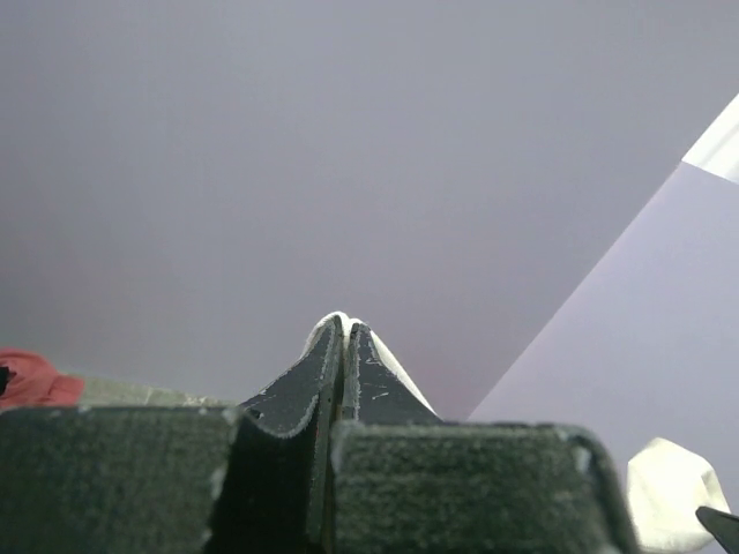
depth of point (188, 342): 84 centimetres
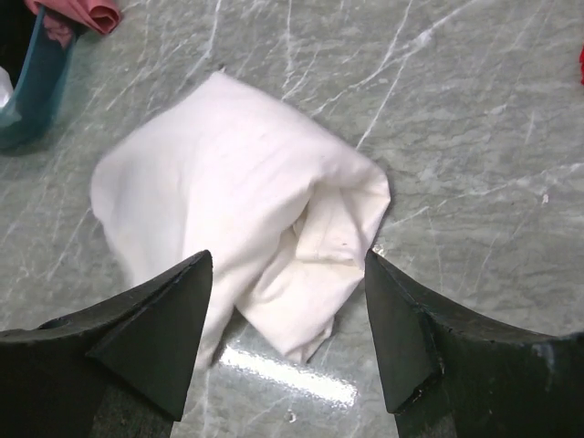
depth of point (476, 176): 29 centimetres
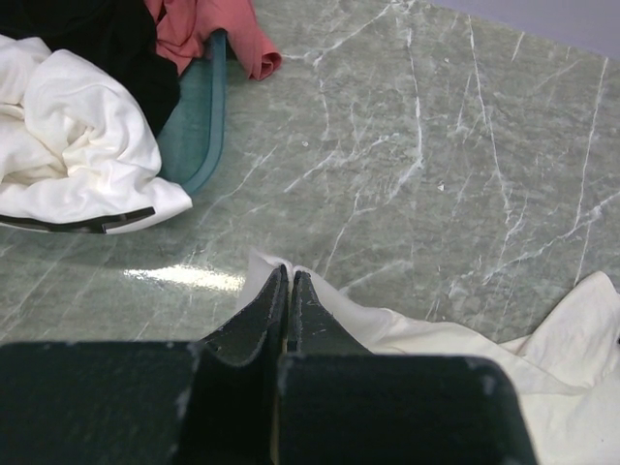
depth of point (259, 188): 42 centimetres
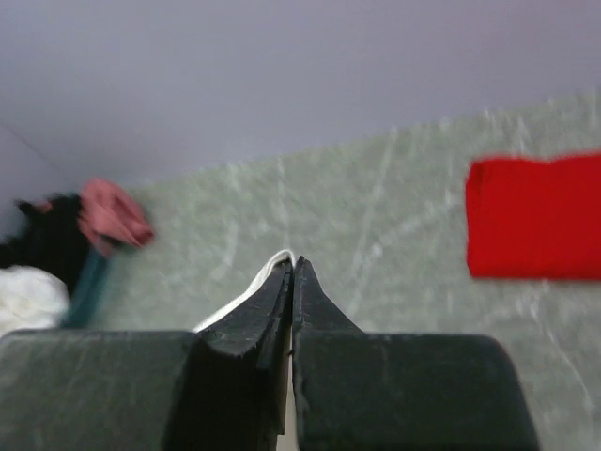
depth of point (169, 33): 61 centimetres
